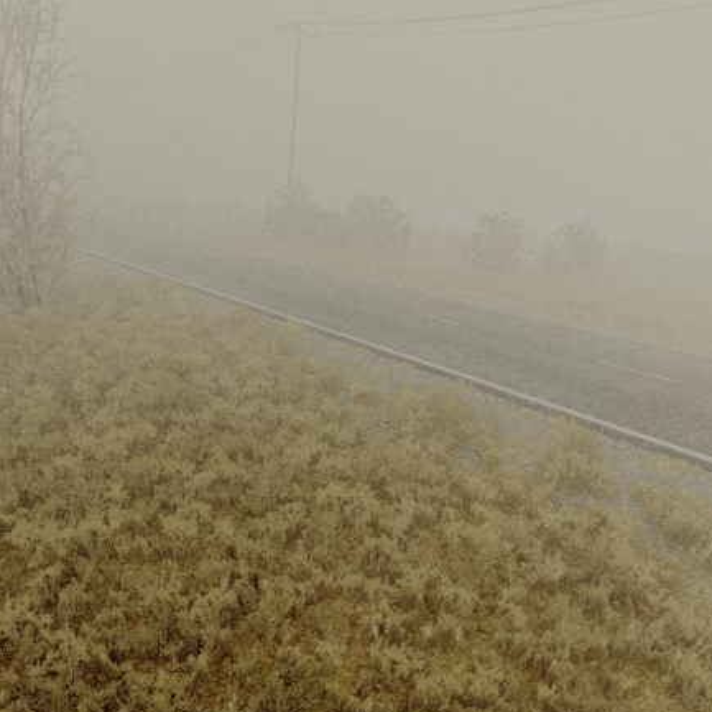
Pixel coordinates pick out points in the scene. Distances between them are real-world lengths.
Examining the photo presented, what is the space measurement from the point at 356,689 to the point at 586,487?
18.7 feet

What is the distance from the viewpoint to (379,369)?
13.6m

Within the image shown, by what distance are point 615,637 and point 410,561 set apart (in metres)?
2.35

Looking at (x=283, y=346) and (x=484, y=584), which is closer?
(x=484, y=584)

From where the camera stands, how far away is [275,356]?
13.1 metres

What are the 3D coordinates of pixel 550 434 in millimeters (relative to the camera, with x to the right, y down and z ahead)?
(3702, 1593, 10715)

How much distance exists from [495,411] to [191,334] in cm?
853

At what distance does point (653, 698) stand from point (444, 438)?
17.4 feet

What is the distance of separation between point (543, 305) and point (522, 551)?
1680 centimetres

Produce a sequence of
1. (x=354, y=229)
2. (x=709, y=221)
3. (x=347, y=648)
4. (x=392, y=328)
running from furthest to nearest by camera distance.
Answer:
(x=709, y=221), (x=354, y=229), (x=392, y=328), (x=347, y=648)

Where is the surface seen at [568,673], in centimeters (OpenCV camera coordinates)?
(217, 330, 542)

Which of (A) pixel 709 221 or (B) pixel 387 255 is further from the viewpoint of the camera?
(A) pixel 709 221

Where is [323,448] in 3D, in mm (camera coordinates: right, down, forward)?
(-619, 1665, 9281)

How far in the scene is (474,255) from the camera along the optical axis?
1201 inches

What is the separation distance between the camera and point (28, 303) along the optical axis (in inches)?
649

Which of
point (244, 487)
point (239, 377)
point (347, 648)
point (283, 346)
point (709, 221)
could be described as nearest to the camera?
point (347, 648)

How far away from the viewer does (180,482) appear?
25.6 ft

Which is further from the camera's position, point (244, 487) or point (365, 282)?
point (365, 282)

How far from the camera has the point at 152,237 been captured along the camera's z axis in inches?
1303

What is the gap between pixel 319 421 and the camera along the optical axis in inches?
398

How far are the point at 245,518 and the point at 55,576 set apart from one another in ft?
8.95

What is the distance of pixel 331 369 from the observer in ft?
38.3

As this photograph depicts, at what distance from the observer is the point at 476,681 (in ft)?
16.2
